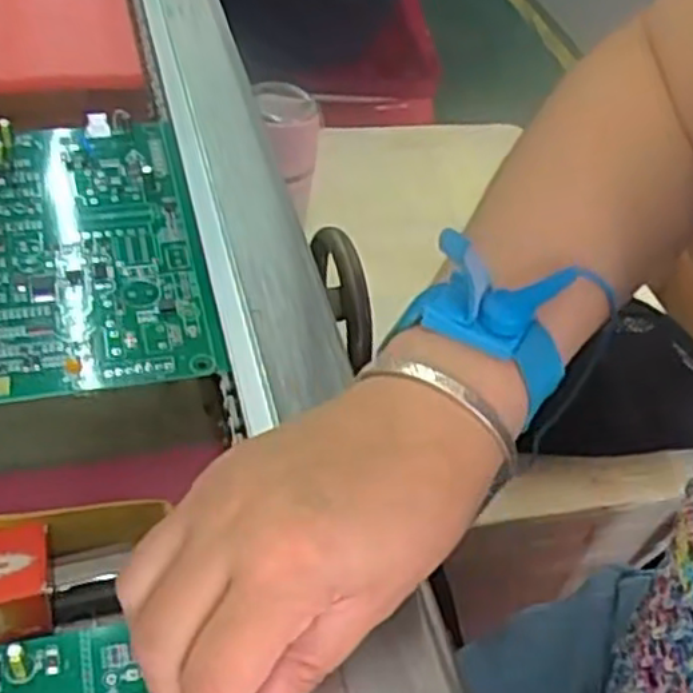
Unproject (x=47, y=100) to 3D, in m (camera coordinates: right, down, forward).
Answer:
(-0.205, -0.168, 0.600)

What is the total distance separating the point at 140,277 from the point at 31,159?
4.02 inches

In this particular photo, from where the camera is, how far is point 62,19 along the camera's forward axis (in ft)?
2.017

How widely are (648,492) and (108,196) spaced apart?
412 millimetres

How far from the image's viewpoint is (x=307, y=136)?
63.4 cm

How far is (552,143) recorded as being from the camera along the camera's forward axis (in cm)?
34.8

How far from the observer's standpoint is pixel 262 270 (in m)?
0.391

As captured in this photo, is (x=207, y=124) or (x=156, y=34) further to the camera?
(x=156, y=34)

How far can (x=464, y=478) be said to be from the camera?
0.867 feet

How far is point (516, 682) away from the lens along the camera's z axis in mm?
439

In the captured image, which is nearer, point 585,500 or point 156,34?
point 156,34

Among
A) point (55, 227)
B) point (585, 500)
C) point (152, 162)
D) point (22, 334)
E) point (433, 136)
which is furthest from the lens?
point (433, 136)

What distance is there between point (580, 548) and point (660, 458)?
85mm

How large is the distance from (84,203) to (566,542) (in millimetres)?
402

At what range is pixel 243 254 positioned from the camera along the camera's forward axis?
397 millimetres

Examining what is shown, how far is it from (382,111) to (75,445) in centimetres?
74.2

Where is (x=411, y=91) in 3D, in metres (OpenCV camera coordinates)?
(0.080, -0.312, 1.086)

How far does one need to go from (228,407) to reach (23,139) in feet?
0.656

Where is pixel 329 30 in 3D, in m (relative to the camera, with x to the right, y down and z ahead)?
(-0.020, -0.363, 1.014)

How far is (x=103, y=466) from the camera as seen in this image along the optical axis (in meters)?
0.438

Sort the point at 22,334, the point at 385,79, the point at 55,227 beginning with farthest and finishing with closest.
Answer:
the point at 385,79 → the point at 55,227 → the point at 22,334

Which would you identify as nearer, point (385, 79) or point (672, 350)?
point (672, 350)

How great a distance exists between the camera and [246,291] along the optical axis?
38.4 centimetres
